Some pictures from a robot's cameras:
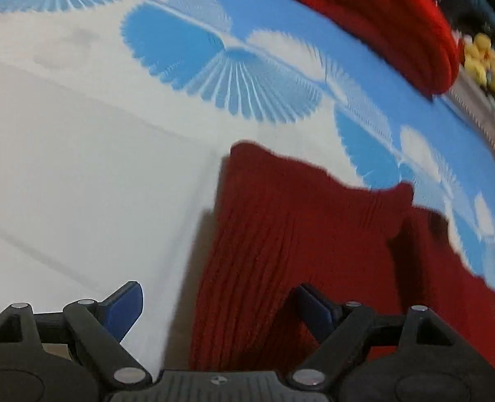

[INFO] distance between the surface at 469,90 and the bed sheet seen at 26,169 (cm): 165.1
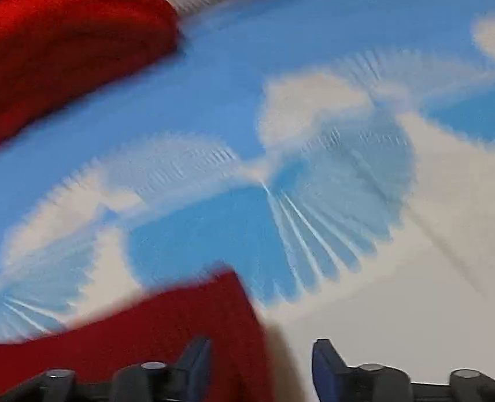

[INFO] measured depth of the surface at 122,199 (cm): 43.4
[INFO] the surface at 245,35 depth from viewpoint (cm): 72.6
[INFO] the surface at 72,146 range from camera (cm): 59.8
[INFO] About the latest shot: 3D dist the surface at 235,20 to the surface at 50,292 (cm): 66.9
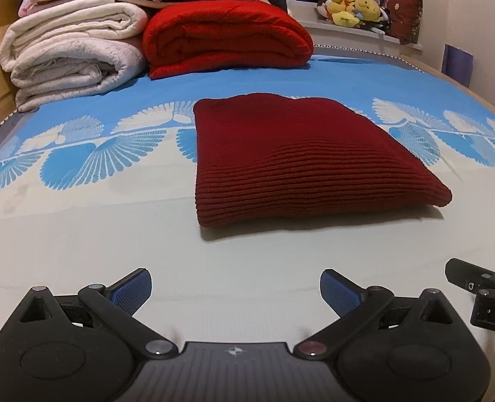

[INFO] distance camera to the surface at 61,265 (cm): 24.6
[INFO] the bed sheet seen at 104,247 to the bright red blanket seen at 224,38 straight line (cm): 73.4
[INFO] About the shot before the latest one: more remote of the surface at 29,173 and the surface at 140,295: surface at 29,173
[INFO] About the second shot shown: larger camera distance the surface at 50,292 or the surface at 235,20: surface at 235,20
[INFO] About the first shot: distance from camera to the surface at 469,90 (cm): 111.8
